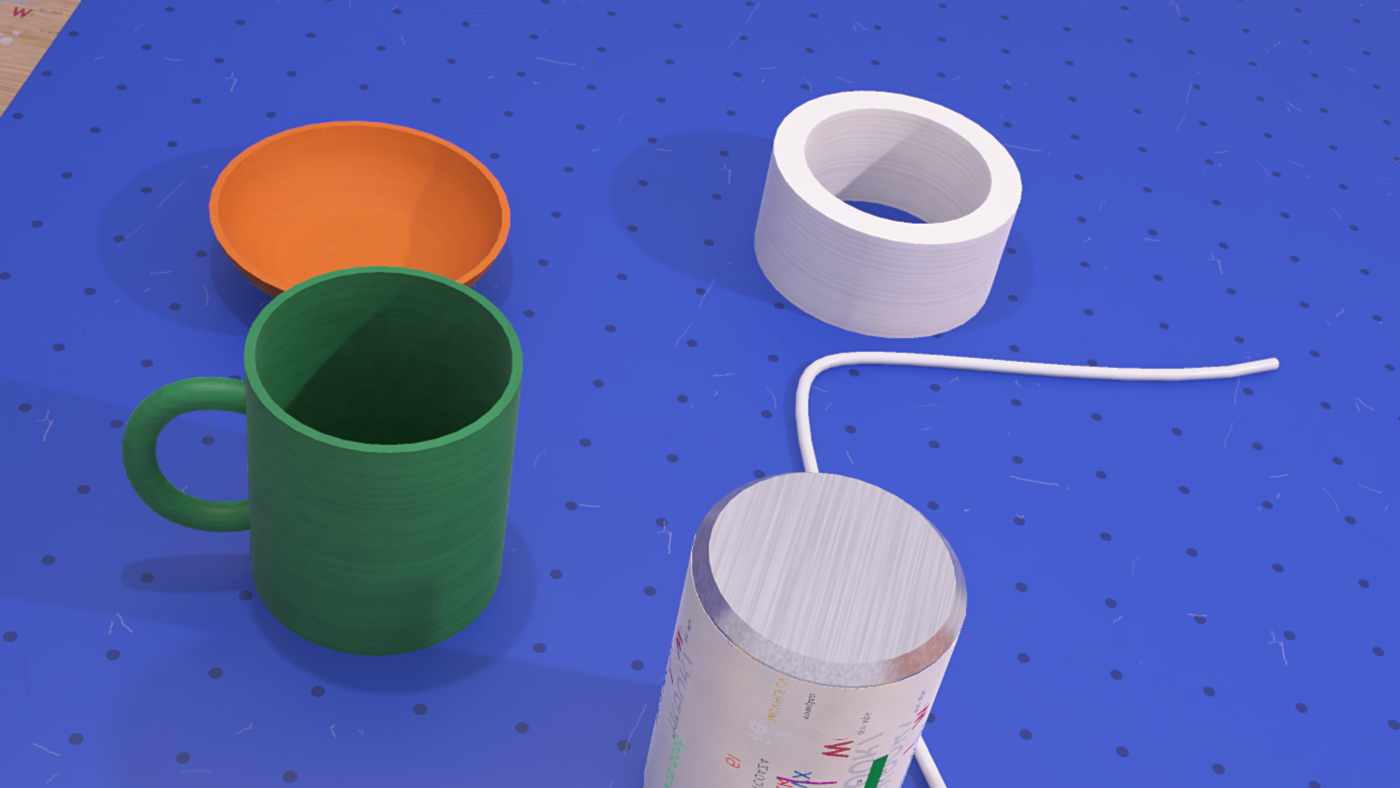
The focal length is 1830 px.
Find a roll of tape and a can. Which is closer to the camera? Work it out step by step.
Roll of tape: at (868, 252), depth ≈ 69.5 cm
Can: at (806, 639), depth ≈ 46.1 cm
Depths: 46.1 < 69.5
Closer: can
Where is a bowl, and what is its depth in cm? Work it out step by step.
Pixel: (357, 205)
Endpoints: (210, 215), (506, 198)
Apparent size = sqrt((506 - 210)^2 + (215 - 198)^2) = 296 px
Physical size ≈ 11.0 cm
Depth = focal length * physical size / apparent size = 1830 * 11.0 / 296 = 68.0 cm
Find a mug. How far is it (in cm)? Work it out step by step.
Pixel: (355, 506)
Endpoints: (252, 574), (490, 302)
Apparent size = sqrt((490 - 252)^2 + (574 - 302)^2) = 361 px
Physical size ≈ 11.4 cm
Depth = focal length * physical size / apparent size = 1830 * 11.4 / 361 = 57.8 cm
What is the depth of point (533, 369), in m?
0.679
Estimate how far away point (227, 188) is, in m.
0.688
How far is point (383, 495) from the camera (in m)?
0.524
